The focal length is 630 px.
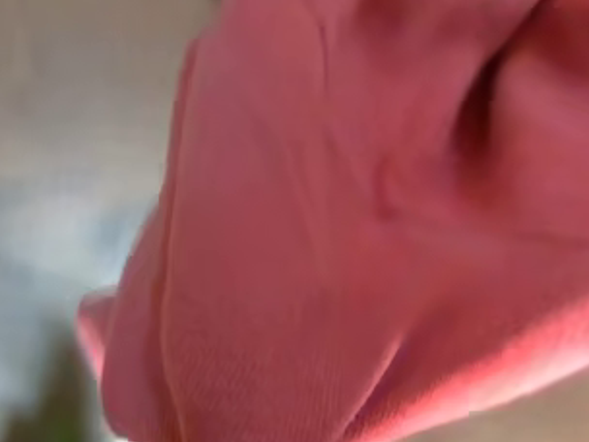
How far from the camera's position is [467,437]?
0.435 meters

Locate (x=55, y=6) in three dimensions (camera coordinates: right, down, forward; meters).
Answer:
(-0.127, -0.113, 0.327)

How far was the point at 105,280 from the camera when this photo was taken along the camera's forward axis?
0.362 meters

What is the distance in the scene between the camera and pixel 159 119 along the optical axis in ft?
1.154

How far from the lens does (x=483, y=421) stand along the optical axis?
1.428 ft

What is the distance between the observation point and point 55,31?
330mm

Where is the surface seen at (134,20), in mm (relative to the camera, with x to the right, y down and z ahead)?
(-86, -107, 338)

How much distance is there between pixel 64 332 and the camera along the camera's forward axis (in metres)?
0.362

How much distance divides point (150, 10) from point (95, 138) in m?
0.075

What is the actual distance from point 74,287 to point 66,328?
26 millimetres

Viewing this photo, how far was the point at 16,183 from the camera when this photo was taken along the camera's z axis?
340 mm

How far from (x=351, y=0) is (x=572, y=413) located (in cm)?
33.2

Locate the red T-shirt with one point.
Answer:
(434, 206)

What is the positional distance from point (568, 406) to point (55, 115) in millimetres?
386

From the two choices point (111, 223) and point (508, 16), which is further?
point (111, 223)

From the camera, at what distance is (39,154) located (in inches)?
13.39
